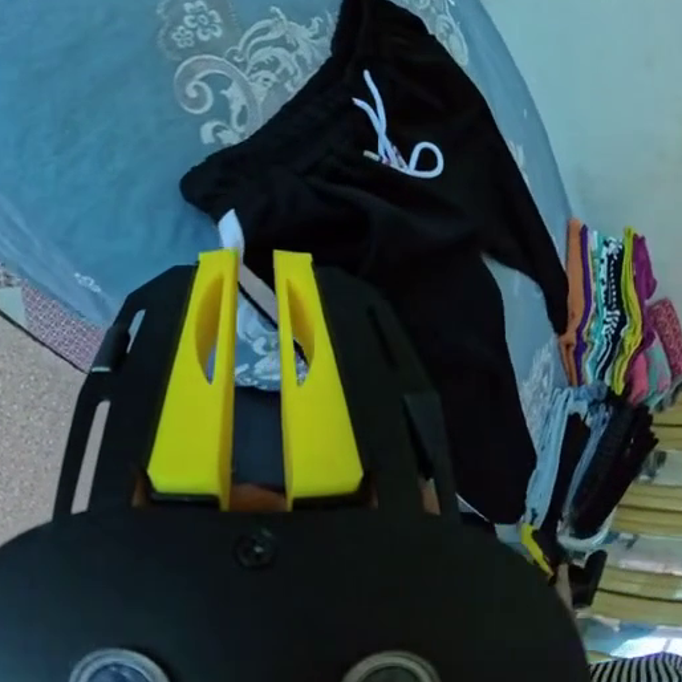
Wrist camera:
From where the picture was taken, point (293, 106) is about 53.6 cm away.
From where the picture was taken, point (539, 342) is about 162.4 cm away.
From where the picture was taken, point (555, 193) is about 184.1 cm away.
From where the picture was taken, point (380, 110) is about 62.2 cm away.
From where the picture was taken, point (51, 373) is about 115.4 cm away.
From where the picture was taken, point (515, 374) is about 140.7 cm away.
